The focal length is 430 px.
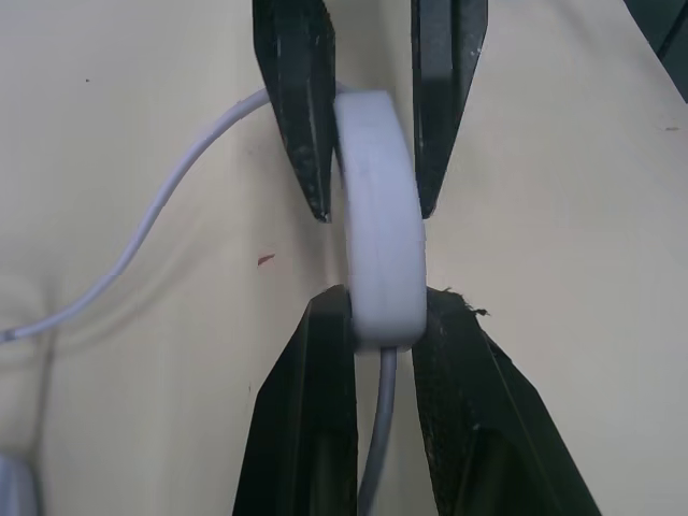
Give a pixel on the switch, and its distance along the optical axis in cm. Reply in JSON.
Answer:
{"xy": [374, 227], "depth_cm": 7.5}

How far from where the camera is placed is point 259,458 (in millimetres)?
61

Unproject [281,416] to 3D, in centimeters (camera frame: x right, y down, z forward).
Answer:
(-1.0, 2.4, 6.5)

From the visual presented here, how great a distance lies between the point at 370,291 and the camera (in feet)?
0.24

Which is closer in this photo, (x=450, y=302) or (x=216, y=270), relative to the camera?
(x=450, y=302)

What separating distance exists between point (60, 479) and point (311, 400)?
12.9cm

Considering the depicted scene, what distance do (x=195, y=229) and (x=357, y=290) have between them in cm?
12.4

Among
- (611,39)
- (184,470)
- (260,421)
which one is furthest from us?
(611,39)

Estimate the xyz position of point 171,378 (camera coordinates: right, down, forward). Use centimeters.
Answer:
(-6.1, 4.2, 15.0)

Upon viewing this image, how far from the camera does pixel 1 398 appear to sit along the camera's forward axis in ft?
0.53

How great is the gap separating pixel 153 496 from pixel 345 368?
104mm

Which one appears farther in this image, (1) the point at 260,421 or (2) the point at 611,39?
(2) the point at 611,39

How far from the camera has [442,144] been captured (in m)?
0.08

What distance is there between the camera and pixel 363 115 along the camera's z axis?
0.09 metres

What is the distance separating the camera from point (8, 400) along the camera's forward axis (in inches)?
6.28

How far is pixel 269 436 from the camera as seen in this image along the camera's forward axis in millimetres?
63

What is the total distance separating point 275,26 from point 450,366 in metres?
0.07

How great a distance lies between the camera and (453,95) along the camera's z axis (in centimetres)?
8.4
